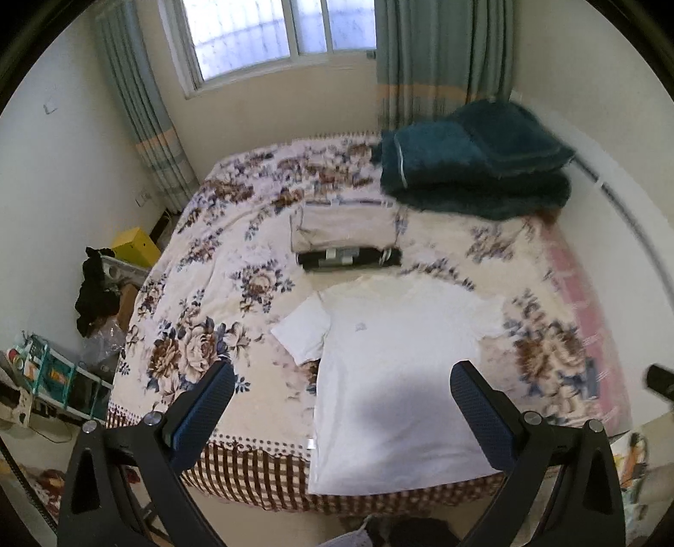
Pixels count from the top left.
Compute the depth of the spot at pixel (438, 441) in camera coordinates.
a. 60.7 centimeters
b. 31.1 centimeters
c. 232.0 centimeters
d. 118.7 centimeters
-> a
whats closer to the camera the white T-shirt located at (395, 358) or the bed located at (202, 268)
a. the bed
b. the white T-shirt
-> b
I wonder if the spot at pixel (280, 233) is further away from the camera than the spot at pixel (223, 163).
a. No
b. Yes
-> a
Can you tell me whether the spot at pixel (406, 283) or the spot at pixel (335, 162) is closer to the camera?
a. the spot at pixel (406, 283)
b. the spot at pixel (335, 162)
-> a
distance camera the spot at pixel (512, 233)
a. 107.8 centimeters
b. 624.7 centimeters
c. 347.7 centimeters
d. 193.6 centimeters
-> a
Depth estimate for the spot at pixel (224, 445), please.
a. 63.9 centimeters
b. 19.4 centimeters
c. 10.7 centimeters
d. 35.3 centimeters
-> a
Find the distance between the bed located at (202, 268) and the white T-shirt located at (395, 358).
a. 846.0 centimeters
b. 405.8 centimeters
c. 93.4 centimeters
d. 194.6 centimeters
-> c
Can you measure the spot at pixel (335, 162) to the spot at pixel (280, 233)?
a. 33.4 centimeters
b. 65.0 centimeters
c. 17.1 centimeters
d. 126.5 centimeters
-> b
